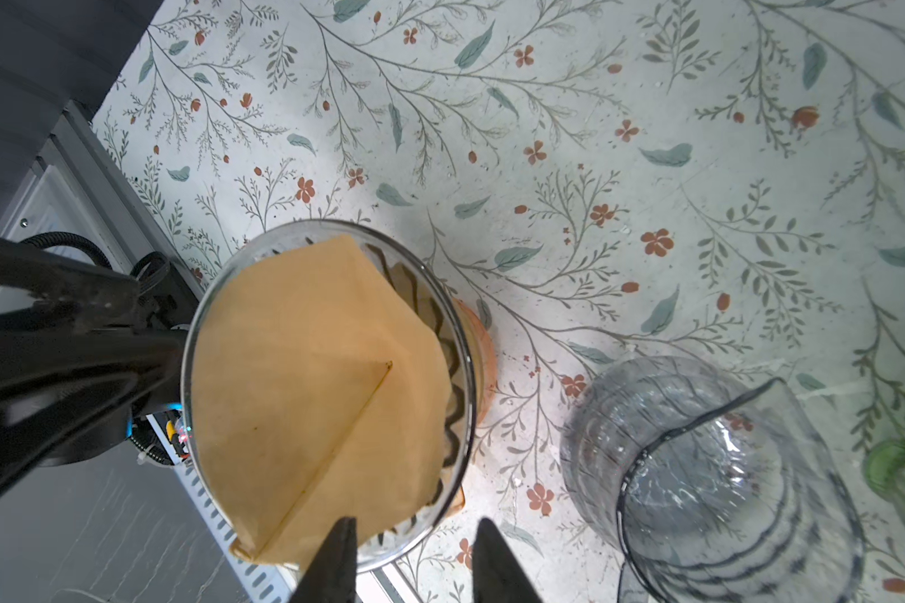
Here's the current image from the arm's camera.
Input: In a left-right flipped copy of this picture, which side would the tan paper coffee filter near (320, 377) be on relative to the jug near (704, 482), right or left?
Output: right
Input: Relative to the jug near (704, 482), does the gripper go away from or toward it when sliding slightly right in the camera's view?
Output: toward
